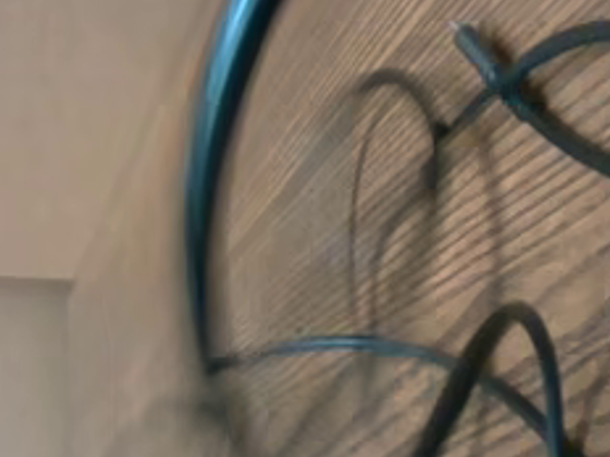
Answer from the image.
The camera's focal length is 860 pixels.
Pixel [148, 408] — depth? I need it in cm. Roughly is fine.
That's 63 cm.

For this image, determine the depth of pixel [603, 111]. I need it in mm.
I'd say 196 mm.

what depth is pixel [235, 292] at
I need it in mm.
Approximately 449 mm.

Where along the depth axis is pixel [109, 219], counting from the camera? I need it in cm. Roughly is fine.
Approximately 81 cm.

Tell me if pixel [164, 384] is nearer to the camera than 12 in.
No.

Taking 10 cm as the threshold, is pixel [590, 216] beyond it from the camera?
Yes.

